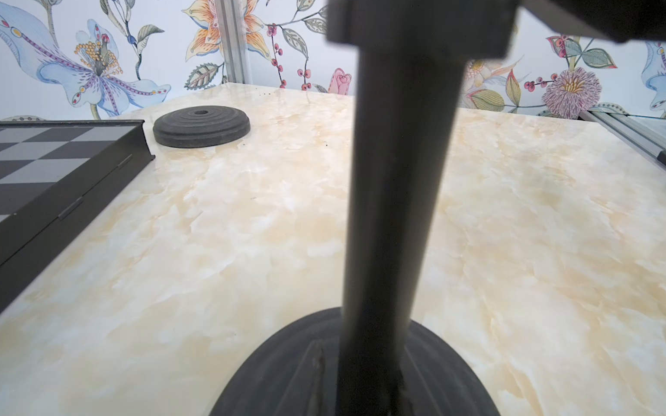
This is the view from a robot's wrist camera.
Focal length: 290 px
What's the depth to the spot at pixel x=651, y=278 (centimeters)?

17.5 centimetres

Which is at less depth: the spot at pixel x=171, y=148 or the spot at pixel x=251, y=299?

The spot at pixel x=251, y=299

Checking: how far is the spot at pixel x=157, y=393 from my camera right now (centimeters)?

13.5 centimetres

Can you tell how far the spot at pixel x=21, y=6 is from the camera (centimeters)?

36.2 centimetres

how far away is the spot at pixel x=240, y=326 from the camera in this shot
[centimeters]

16.0 centimetres

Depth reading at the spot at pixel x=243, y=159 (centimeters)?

32.6 centimetres

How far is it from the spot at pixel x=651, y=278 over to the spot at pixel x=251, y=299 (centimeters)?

25.5 centimetres

